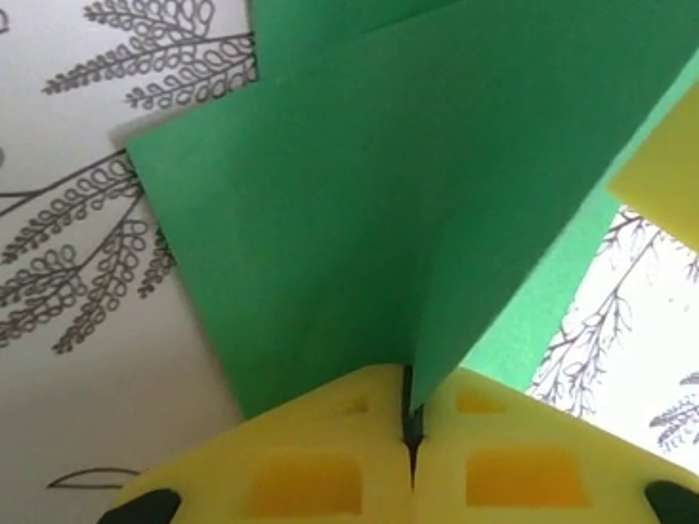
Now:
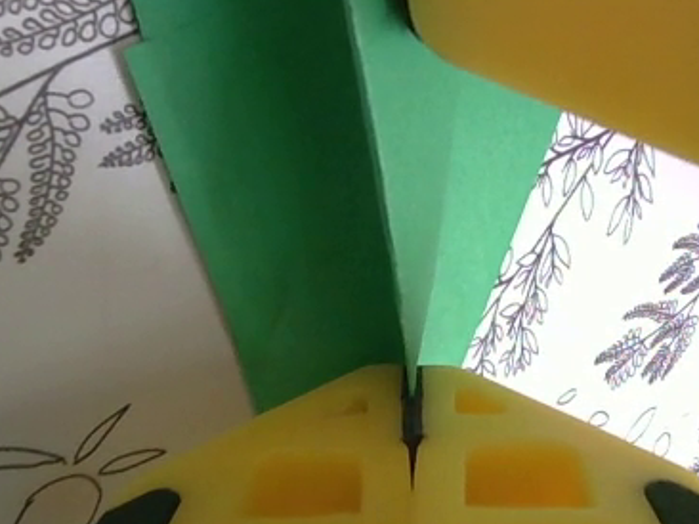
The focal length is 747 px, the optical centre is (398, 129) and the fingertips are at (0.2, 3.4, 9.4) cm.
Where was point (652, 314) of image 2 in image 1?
out of view
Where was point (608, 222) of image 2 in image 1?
[671, 288]
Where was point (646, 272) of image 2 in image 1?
out of view
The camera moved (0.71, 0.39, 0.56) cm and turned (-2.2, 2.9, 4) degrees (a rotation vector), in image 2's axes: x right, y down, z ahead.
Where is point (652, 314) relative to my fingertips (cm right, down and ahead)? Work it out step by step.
In image 1: out of view, so can't triangulate
Estimated depth ≈ 14.4 cm
Right of the camera = (x − centre x) × depth ÷ focal length = (652 − 398) × 14.4 ÷ 747 = 4.9 cm
Down from the camera = (y − centre y) × depth ÷ focal length = (314 − 129) × 14.4 ÷ 747 = 3.6 cm
Offset = (right, down, depth) − fingertips = (4.9, 3.6, 14.4) − (0.2, 3.4, 9.4) = (4.7, 0.2, 5.0) cm
Between the fingers? no
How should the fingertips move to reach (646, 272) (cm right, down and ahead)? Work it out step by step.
In image 1: out of view, so can't triangulate
Estimated depth ≈ 14.1 cm
Right of the camera = (x − centre x) × depth ÷ focal length = (646 − 398) × 14.1 ÷ 747 = 4.7 cm
Down from the camera = (y − centre y) × depth ÷ focal length = (272 − 129) × 14.1 ÷ 747 = 2.7 cm
Offset = (right, down, depth) − fingertips = (4.7, 2.7, 14.1) − (0.2, 3.4, 9.4) = (4.5, -0.7, 4.7) cm
Between the fingers? no
